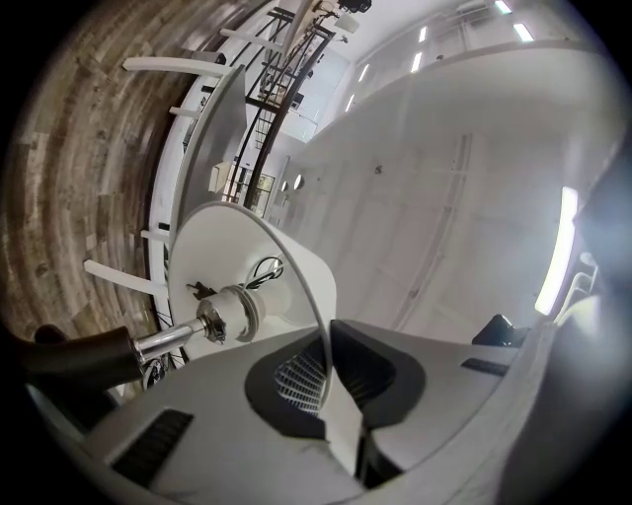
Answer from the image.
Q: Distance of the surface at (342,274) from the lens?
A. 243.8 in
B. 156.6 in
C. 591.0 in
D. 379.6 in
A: B. 156.6 in
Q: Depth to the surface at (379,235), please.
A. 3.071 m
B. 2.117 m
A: A. 3.071 m
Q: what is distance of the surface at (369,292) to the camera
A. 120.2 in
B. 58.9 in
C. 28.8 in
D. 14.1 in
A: A. 120.2 in
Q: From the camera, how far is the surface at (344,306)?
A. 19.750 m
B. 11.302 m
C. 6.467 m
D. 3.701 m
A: D. 3.701 m
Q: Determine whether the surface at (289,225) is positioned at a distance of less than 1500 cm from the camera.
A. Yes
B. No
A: A. Yes
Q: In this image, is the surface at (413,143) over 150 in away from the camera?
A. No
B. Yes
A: A. No
